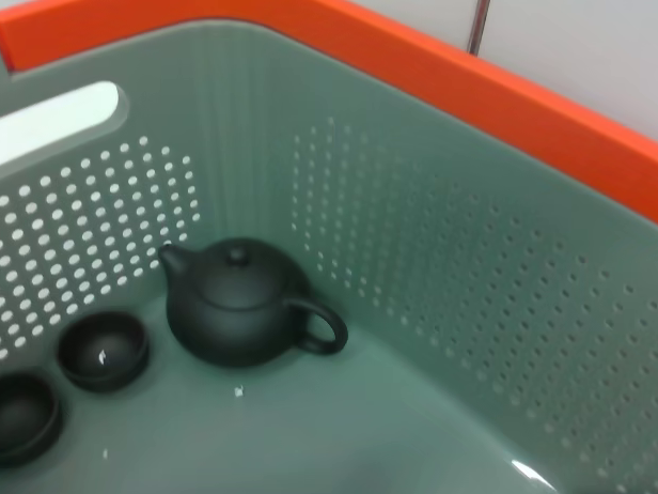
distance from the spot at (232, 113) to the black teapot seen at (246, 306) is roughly 4.0 inches
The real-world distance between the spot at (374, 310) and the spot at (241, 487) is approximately 4.6 inches.
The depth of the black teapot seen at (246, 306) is 13.6 inches.
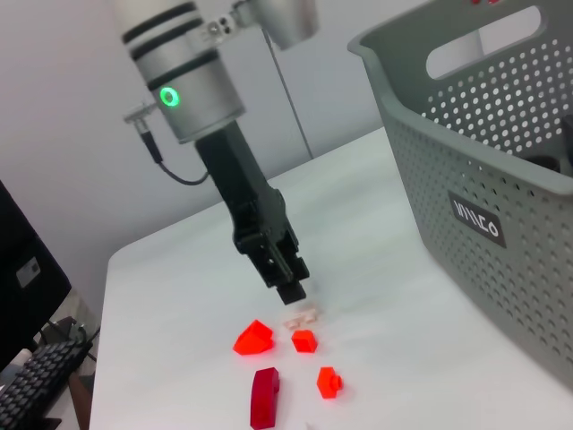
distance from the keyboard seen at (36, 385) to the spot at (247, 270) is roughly 20.6 inches
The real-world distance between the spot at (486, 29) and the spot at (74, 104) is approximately 21.8 inches.
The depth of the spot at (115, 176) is 29.0 inches.
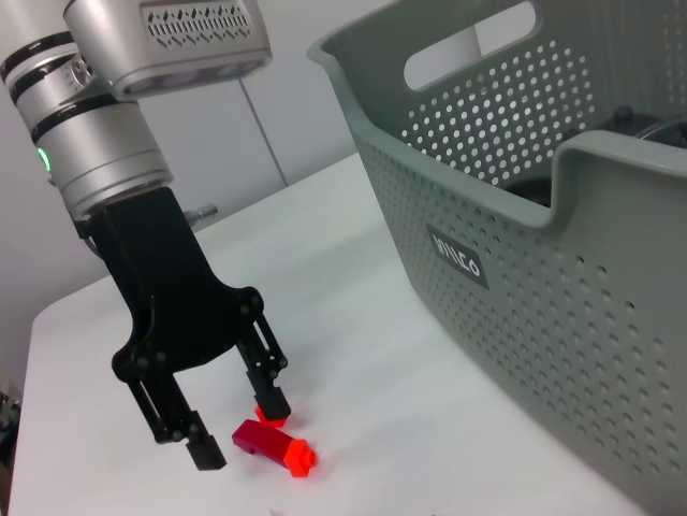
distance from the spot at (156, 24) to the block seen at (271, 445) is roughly 9.5 inches
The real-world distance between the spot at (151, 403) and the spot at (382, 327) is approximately 7.5 inches.
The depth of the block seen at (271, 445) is 15.3 inches.
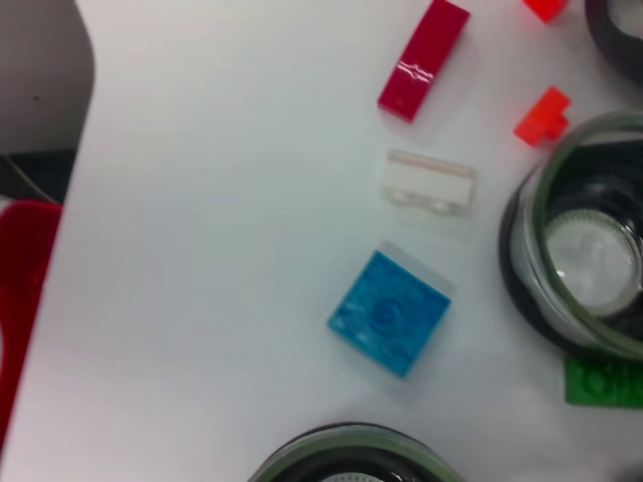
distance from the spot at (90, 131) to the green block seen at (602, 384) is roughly 8.1 inches
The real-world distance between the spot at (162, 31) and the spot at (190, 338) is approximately 4.7 inches.
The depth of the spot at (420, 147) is 9.1 inches.
